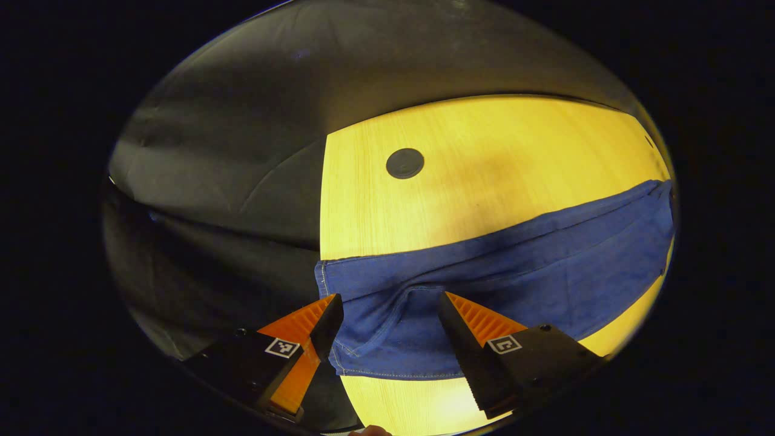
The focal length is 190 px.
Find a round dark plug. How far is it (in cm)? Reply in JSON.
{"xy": [405, 163], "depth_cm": 27.8}
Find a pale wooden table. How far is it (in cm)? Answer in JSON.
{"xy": [484, 157], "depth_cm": 23.7}
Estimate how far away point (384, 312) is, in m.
0.20
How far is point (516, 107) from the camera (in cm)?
23.6
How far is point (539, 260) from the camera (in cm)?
16.1
